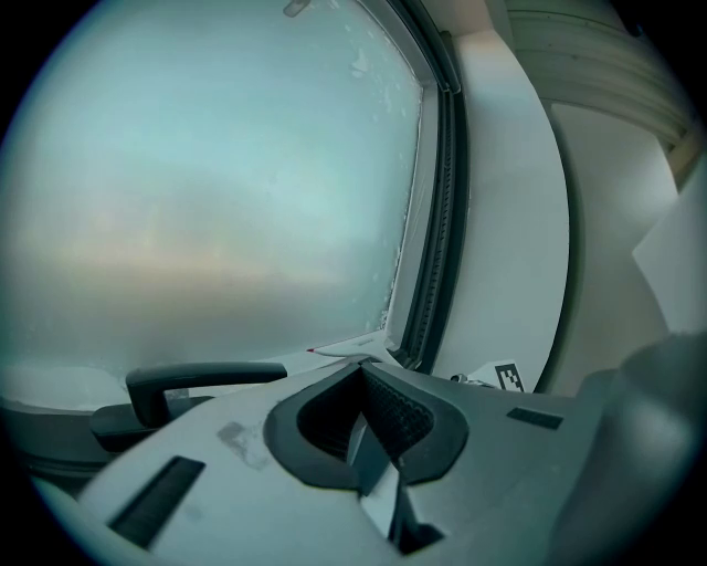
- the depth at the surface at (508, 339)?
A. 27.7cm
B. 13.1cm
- A. 27.7cm
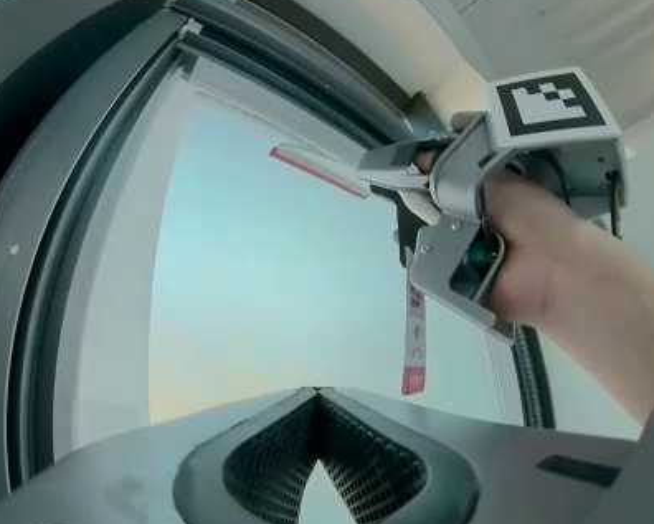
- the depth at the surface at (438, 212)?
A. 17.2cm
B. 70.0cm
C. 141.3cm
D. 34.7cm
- A. 17.2cm
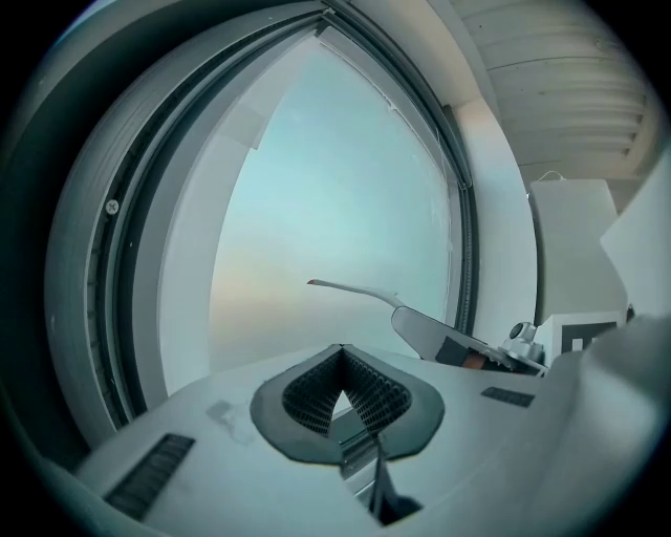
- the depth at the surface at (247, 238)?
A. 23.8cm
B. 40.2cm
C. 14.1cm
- C. 14.1cm
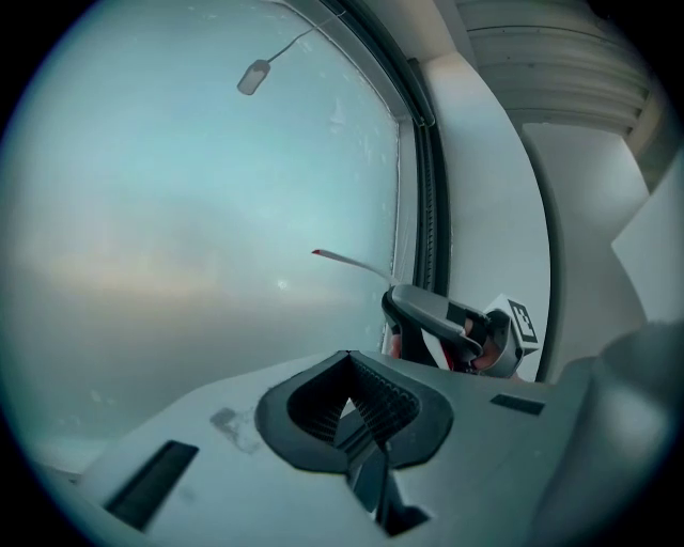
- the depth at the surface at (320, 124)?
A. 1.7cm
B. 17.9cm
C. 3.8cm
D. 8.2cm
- B. 17.9cm
